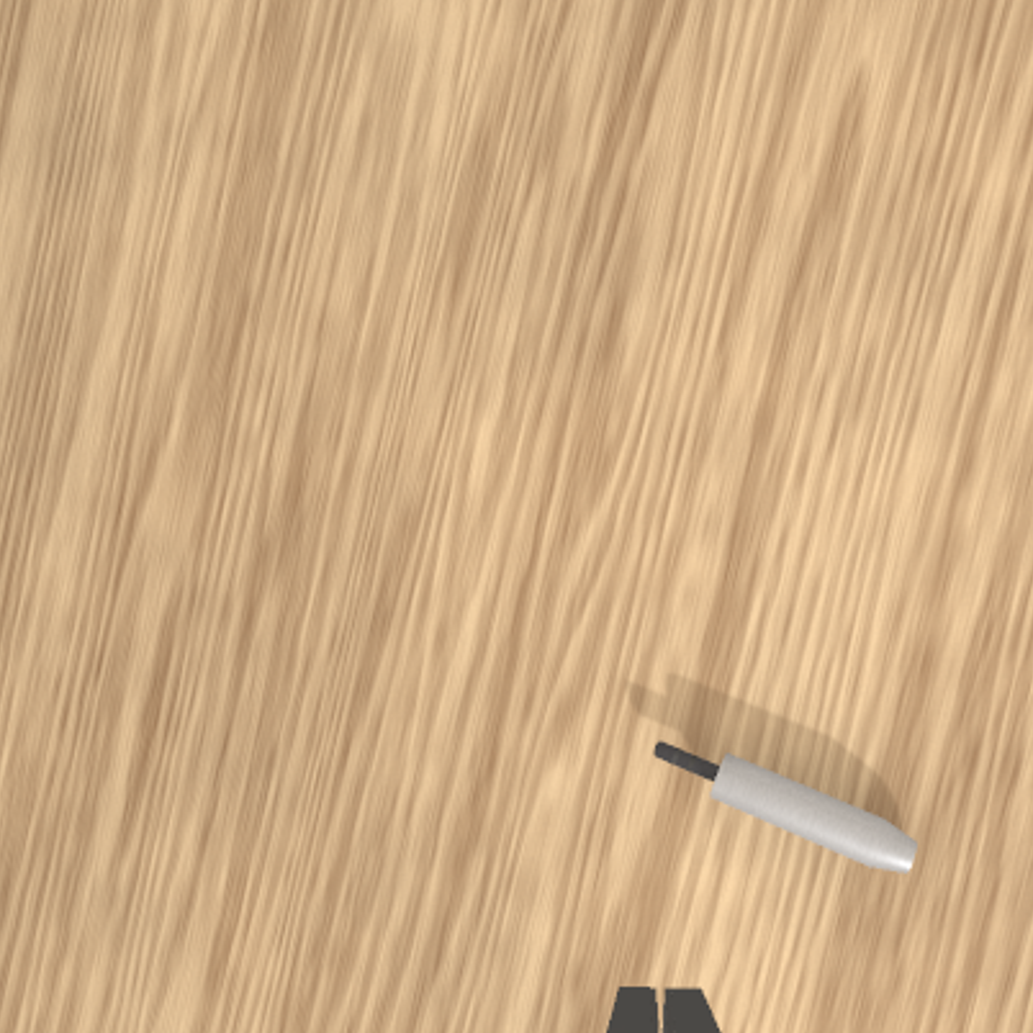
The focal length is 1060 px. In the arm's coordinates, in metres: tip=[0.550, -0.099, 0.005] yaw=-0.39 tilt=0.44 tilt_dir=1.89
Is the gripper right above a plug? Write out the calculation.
Plug: pixel (800, 810)
Going straight down, the gripper lands at: (760, 797)
Offset right in the image ~ 0.008 m
Offset up in the image ~ -0.001 m
Image right, in the arm's axes = (cos(yaw), sin(yaw)) = (cos(-0.39), sin(-0.39)) = (0.925, -0.380)
Image up, in the arm's axes = (-sin(yaw), cos(yaw)) = (0.380, 0.925)
Move = offset right * image right + offset up * image up = 0.008 * (0.925, -0.380) + (-0.001) * (0.380, 0.925) = (0.007, -0.004) m
Goal = tip + move = (0.550, -0.099) + (0.007, -0.004) = (0.557, -0.103) m
Length of the move = sqrt(0.007**2 + (-0.004)**2) = 0.008 m
Lined up (within 0.02 m)? 0.008 < 0.02, so yes
